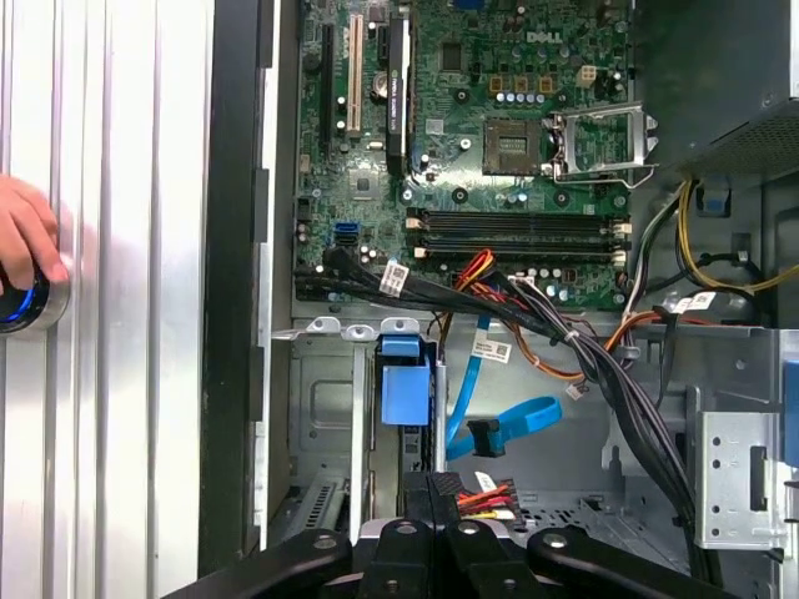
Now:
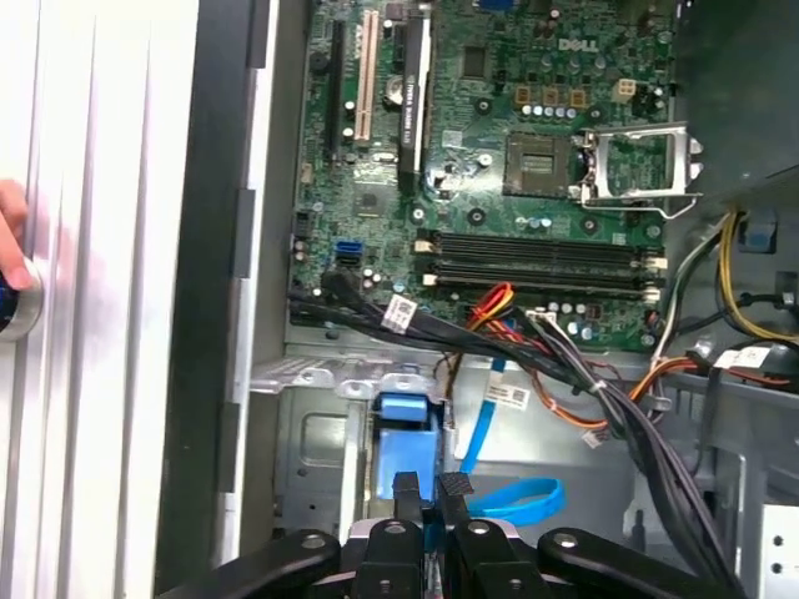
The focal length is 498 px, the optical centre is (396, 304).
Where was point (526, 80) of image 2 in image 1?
[498, 71]
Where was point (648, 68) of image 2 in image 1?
[607, 55]
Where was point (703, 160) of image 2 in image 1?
[658, 134]
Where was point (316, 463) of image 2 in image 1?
[325, 426]
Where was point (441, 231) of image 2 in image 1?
[428, 209]
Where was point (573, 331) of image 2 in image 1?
[551, 293]
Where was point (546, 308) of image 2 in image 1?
[525, 273]
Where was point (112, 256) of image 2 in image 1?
[131, 247]
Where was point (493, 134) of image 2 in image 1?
[471, 120]
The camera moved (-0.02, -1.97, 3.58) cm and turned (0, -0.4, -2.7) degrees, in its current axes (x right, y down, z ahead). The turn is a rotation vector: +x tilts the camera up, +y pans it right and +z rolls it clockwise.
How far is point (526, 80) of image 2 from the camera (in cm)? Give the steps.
Same point in image 1: (498, 71)
Lens distortion: small
With the camera's turn undone = (498, 71) rotated by (0, 0.4, 2.7) degrees = (513, 76)
Shift in x = 513 − 526 = -13 px
Pixels from centre = 513 − 396 = 117 px
Depth = (focal length × move right − pixels from centre × move ahead) ÷ shift = (498 × (-0.02) − 117 × 3.58) ÷ (-13) = (-9.96 − 418.86) ÷ (-13) = -428.82 ÷ (-13) = 33.0 cm
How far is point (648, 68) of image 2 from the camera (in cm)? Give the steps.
Same point in image 1: (607, 55)
Lens distortion: small
With the camera's turn undone = (607, 55) rotated by (0, 0.4, 2.7) degrees = (623, 65)
Shift in x = 623 − 648 = -25 px
Pixels from centre = 623 − 396 = 227 px
Depth = (focal length × move right − pixels from centre × move ahead) ÷ shift = (498 × (-0.02) − 227 × 3.58) ÷ (-25) = (-9.96 − 812.66) ÷ (-25) = -822.62 ÷ (-25) = 32.9 cm
